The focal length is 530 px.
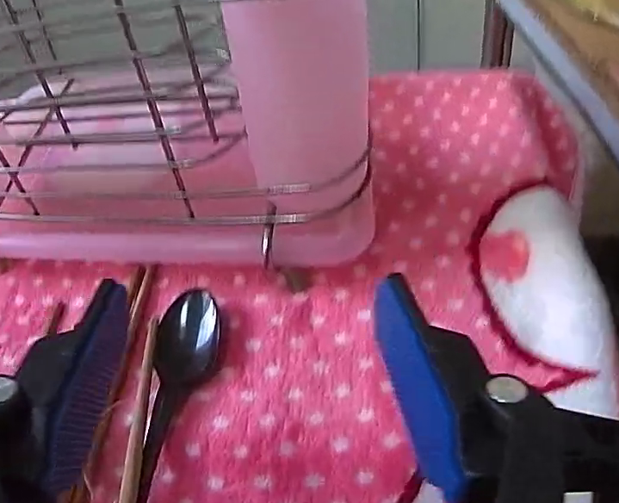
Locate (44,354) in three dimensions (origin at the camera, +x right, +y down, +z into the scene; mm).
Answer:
(-46, 20, 85)

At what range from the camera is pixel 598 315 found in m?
0.229

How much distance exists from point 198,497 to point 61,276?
0.159 meters

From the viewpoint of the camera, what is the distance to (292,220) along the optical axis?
254 millimetres

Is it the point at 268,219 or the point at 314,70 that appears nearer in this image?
the point at 314,70

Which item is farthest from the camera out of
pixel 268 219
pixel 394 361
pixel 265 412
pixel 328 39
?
pixel 268 219

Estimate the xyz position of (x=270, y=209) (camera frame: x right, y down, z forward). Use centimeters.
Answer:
(-1.9, -2.0, 25.9)

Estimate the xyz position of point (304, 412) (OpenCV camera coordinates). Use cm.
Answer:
(-0.1, 7.3, 23.2)

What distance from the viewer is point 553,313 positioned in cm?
24.1

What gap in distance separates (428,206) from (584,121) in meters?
0.185

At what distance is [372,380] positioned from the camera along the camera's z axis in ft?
0.784

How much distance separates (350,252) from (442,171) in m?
0.097

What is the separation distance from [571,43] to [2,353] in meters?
0.454

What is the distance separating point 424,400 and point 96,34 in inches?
43.45

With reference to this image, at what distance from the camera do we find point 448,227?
0.948 ft

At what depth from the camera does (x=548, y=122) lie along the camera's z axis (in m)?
0.354

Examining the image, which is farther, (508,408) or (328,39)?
(328,39)

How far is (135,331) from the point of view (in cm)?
26.6

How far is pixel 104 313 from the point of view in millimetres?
101

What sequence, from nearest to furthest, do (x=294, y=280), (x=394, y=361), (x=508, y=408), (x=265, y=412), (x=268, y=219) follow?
(x=508, y=408), (x=394, y=361), (x=265, y=412), (x=268, y=219), (x=294, y=280)

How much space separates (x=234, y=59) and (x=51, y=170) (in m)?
0.161

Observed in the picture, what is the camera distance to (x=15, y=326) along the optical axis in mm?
271

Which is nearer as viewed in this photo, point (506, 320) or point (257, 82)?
point (257, 82)
